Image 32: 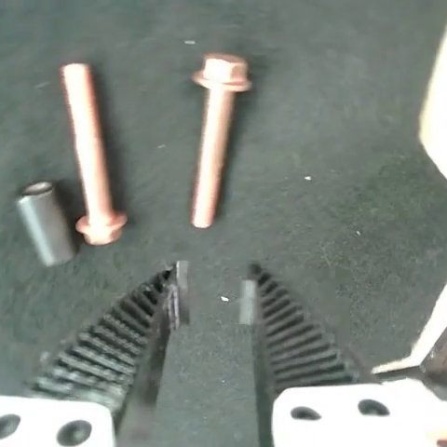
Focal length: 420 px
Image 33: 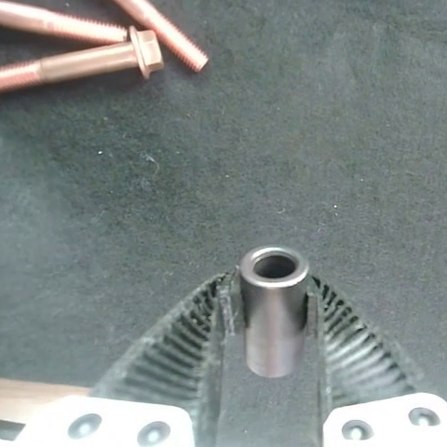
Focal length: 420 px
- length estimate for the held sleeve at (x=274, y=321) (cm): 4.2
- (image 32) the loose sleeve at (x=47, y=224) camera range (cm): 18.7
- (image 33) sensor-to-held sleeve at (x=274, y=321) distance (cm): 12.1
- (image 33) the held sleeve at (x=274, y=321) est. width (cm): 1.8
